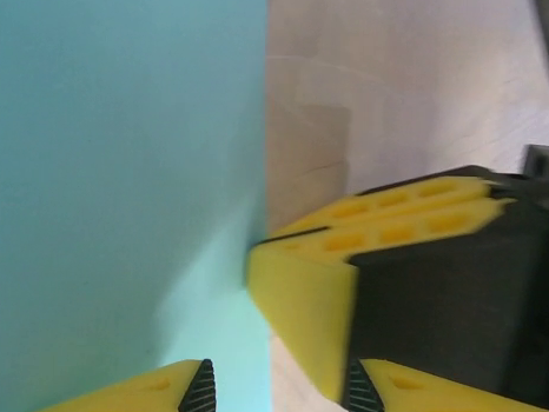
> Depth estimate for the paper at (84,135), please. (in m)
0.088 meters
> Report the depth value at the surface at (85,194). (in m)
0.092 meters
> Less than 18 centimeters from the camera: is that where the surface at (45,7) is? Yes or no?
yes
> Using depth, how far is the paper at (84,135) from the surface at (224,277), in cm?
5.4 centimeters
